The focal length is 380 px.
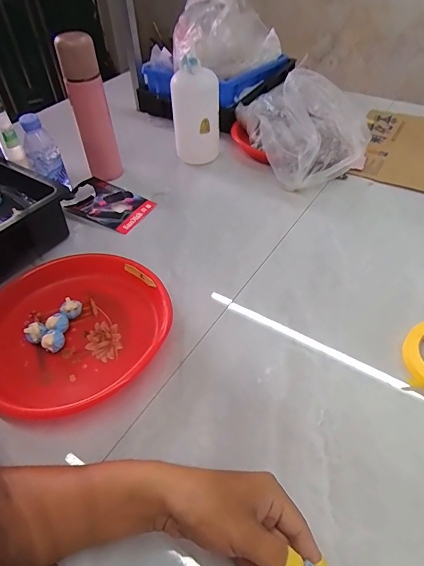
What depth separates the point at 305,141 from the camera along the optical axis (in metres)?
0.702

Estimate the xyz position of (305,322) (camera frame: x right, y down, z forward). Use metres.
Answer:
(0.129, 0.054, 0.527)

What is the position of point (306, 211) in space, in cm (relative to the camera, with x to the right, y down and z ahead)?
(17.2, -13.1, 69.9)

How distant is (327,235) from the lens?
2.127 ft

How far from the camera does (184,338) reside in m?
0.516

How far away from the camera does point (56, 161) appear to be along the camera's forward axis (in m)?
0.694

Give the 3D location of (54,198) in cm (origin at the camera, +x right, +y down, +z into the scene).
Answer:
(-24.0, -12.8, 58.2)

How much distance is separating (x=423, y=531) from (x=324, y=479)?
9.3 cm

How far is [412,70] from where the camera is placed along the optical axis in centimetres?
179.6

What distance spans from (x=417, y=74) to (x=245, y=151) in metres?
1.488

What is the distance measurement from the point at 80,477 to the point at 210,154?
0.661m

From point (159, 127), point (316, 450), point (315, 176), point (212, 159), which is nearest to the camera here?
point (316, 450)

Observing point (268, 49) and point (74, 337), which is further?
point (268, 49)

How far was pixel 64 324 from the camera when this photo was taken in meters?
0.513

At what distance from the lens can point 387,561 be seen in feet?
1.122

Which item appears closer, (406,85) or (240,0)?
(240,0)

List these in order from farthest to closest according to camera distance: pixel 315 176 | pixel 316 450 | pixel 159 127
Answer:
1. pixel 159 127
2. pixel 315 176
3. pixel 316 450

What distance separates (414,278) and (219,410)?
35.7 cm

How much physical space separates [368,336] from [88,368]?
36.6cm

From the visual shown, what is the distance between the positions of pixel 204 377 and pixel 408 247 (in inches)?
15.72

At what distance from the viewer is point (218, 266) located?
603mm

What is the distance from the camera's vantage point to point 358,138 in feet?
2.227

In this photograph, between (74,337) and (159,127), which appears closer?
(74,337)
